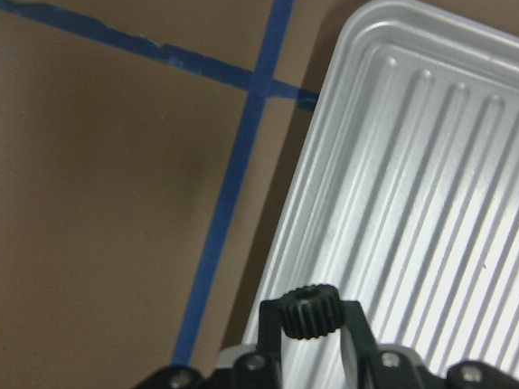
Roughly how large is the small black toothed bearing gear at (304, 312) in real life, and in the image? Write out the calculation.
Physical size ≈ 2.1 cm
Opposite edges: (282, 316), (342, 307)
Size in pixels = √((342 - 282)² + (316 - 307)²) = 61 px
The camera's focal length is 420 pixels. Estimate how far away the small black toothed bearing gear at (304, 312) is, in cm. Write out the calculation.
Depth = focal length × physical size / size in pixels = 420 × 2.1 / 61 = 14.5 cm
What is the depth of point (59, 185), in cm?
21.7
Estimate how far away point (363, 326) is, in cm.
13.1
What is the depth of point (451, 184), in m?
0.225
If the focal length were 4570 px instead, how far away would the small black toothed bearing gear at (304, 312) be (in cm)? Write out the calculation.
Depth = focal length × physical size / size in pixels = 4570 × 2.1 / 61 = 157.3 cm
